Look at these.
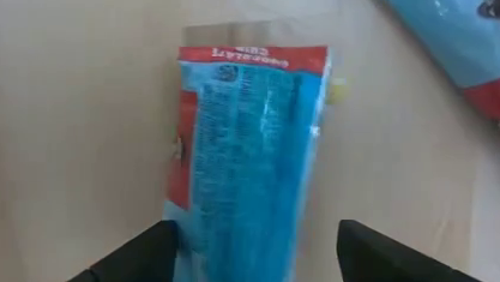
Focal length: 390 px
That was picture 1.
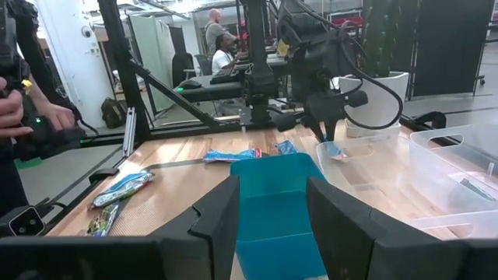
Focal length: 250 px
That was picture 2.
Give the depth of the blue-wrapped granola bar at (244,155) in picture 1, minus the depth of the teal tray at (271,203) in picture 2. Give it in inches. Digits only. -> -12.1
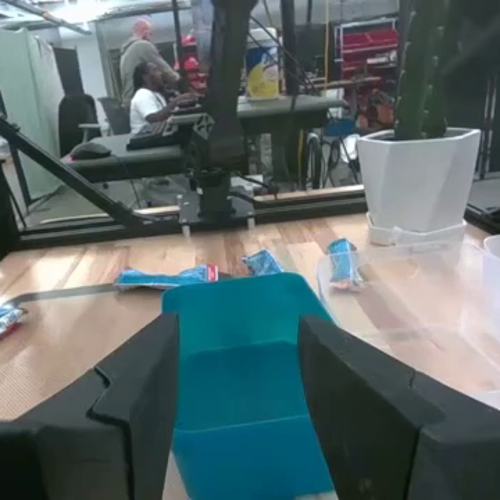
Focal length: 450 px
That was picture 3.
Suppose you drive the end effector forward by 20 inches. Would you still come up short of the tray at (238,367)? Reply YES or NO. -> NO
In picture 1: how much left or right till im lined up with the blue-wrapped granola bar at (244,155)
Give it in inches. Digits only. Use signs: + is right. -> -0.2
